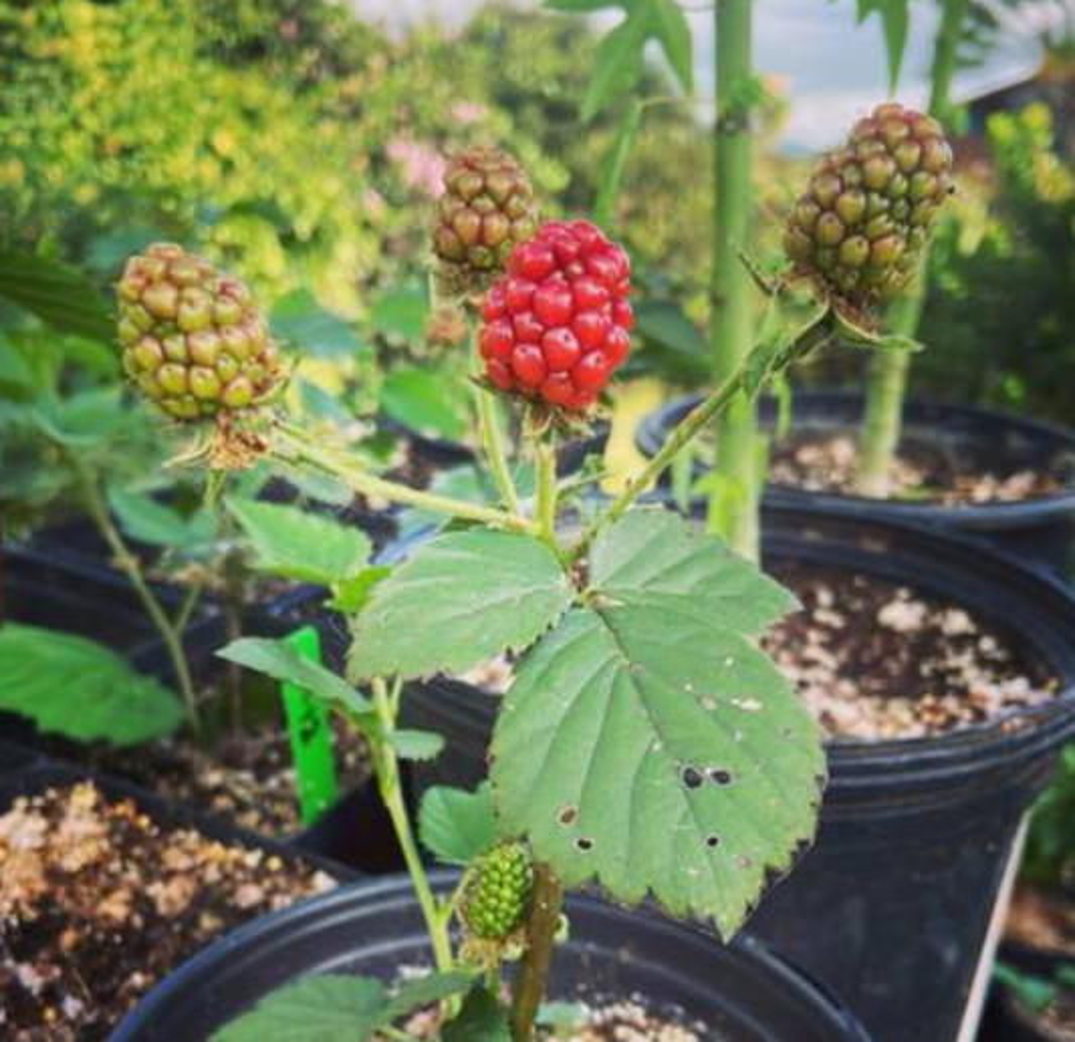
Input: Tell me how far into the scene the green plant tag sits, measured from the camera.
(a) 22.3 centimetres
(b) 33.3 centimetres
(c) 49.7 centimetres
Output: (c)
Input: Tell me how far into the scene the spot at pixel column 672, row 343 sits, measured from the camera.
(a) 106.8 centimetres
(b) 58.1 centimetres
Output: (b)
Input: Tell me how far into the scene the unripe green blackberry located at column 872, row 206 sits, measured from the camera.
(a) 26.6 centimetres
(b) 11.6 centimetres
(c) 17.6 centimetres
(d) 7.7 centimetres
Output: (a)
Input: Tell me how far into the scene the green leaf located at column 662, row 734 sits, measured from the camera.
(a) 26.3 centimetres
(b) 14.4 centimetres
Output: (a)
Input: Tell me how far into the scene the red berry on stem located at column 559, row 317 sits, measured from the camera.
(a) 26.1 centimetres
(b) 105.4 centimetres
(c) 52.4 centimetres
Output: (a)
Input: Tell me how far into the scene the green stem located at column 404, row 825 sits, measured from the camera.
(a) 36.1 centimetres
(b) 17.6 centimetres
Output: (a)
Input: Compare the depth of the spot at pixel column 821, row 192 and the spot at pixel column 1023, row 518; which is closer to the camera?
(a) the spot at pixel column 821, row 192
(b) the spot at pixel column 1023, row 518
Output: (a)
Input: Next, the distance between the green stem located at column 404, row 825 and the unripe green blackberry located at column 872, row 206.
(a) 9.3 centimetres
(b) 15.4 centimetres
Output: (b)
